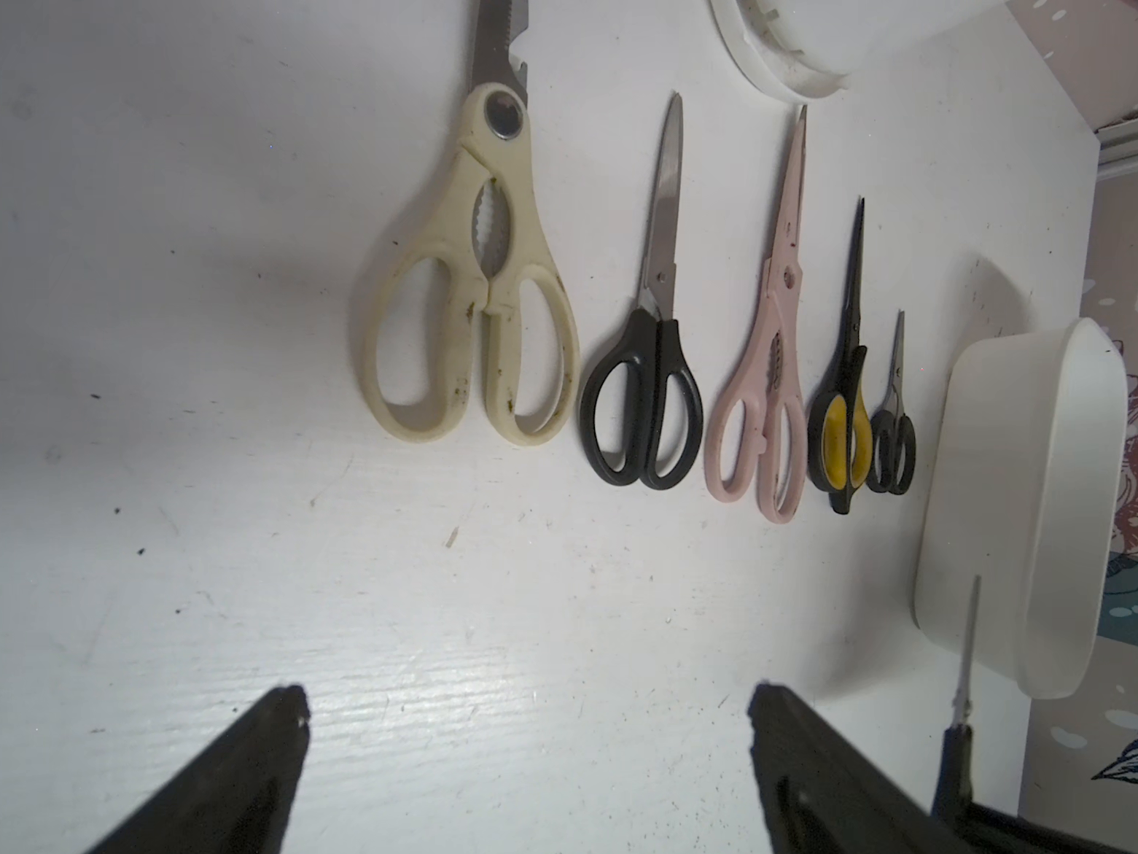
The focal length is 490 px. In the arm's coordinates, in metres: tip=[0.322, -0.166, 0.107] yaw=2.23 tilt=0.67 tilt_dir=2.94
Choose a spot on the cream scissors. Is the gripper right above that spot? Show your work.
Cream scissors: at (492, 144)
Going straight down, the gripper lands at: (395, 568)
Offset right in the picture ≈ 0.033 m
Offset up in the picture ≈ 0.140 m
Picture right, in the arm's axes = (cos(yaw), sin(yaw)) = (cos(2.23), sin(2.23)) = (-0.612, 0.790)
Picture up, in the arm's axes = (-sin(yaw), cos(yaw)) = (-0.790, -0.612)
Move = offset right × picture right + offset up × picture up = 0.033 × (-0.612, 0.790) + 0.140 × (-0.790, -0.612) = (-0.131, -0.060) m
New position = tip + move = (0.322, -0.166) + (-0.131, -0.060) = (0.191, -0.226) m
Length of the move = √((-0.131)² + (-0.060)²) = 0.144 m
Lined up (within 0.02 m)? 0.144 ≥ 0.02, so no
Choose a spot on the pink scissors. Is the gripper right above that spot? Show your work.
Pink scissors: at (765, 390)
Going straight down, the gripper lands at: (395, 568)
Offset right in the picture ≈ 0.193 m
Offset up in the picture ≈ 0.060 m
Picture right, in the arm's axes = (cos(yaw), sin(yaw)) = (cos(2.23), sin(2.23)) = (-0.612, 0.790)
Picture up, in the arm's axes = (-sin(yaw), cos(yaw)) = (-0.790, -0.612)
Move = offset right × picture right + offset up × picture up = 0.193 × (-0.612, 0.790) + 0.060 × (-0.790, -0.612) = (-0.166, 0.116) m
New position = tip + move = (0.322, -0.166) + (-0.166, 0.116) = (0.156, -0.050) m
Length of the move = √((-0.166)² + 0.116²) = 0.203 m
Lined up (within 0.02 m)? 0.203 ≥ 0.02, so no
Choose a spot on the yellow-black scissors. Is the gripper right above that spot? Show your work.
Yellow-black scissors: at (838, 421)
Going straight down, the gripper lands at: (395, 568)
Offset right in the picture ≈ 0.259 m
Offset up in the picture ≈ 0.044 m
Picture right, in the arm's axes = (cos(yaw), sin(yaw)) = (cos(2.23), sin(2.23)) = (-0.612, 0.790)
Picture up, in the arm's axes = (-sin(yaw), cos(yaw)) = (-0.790, -0.612)
Move = offset right × picture right + offset up × picture up = 0.259 × (-0.612, 0.790) + 0.044 × (-0.790, -0.612) = (-0.193, 0.178) m
New position = tip + move = (0.322, -0.166) + (-0.193, 0.178) = (0.129, 0.012) m
Length of the move = √((-0.193)² + 0.178²) = 0.263 m
Lined up (within 0.02 m)? 0.263 ≥ 0.02, so no
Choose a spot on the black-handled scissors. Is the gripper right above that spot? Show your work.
Black-handled scissors: at (896, 439)
Going straight down, the gripper lands at: (395, 568)
Offset right in the picture ≈ 0.336 m
Offset up in the picture ≈ 0.030 m
Picture right, in the arm's axes = (cos(yaw), sin(yaw)) = (cos(2.23), sin(2.23)) = (-0.612, 0.790)
Picture up, in the arm's axes = (-sin(yaw), cos(yaw)) = (-0.790, -0.612)
Move = offset right × picture right + offset up × picture up = 0.336 × (-0.612, 0.790) + 0.030 × (-0.790, -0.612) = (-0.229, 0.247) m
New position = tip + move = (0.322, -0.166) + (-0.229, 0.247) = (0.093, 0.081) m
Length of the move = √((-0.229)² + 0.247²) = 0.337 m
Lined up (within 0.02 m)? 0.337 ≥ 0.02, so no
